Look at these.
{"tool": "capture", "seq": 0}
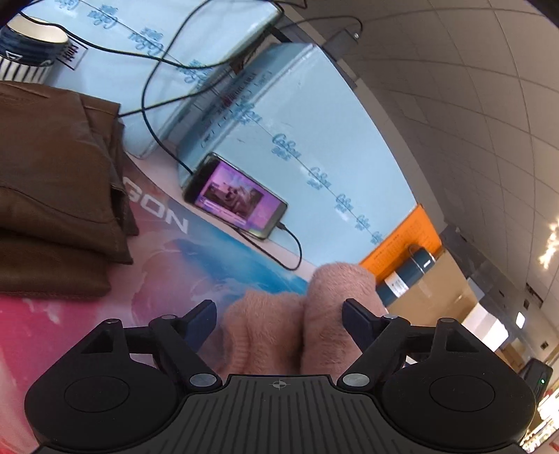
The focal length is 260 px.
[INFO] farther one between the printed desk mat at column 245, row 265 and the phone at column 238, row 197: phone
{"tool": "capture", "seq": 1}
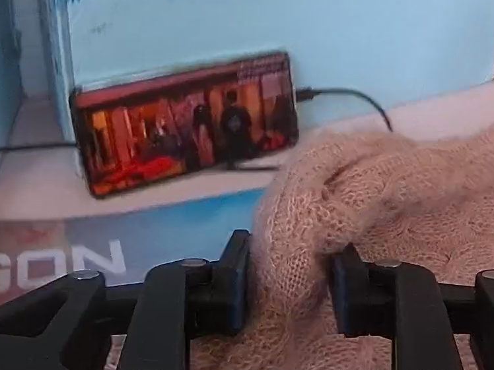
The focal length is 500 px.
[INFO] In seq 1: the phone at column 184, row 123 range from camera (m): 0.322
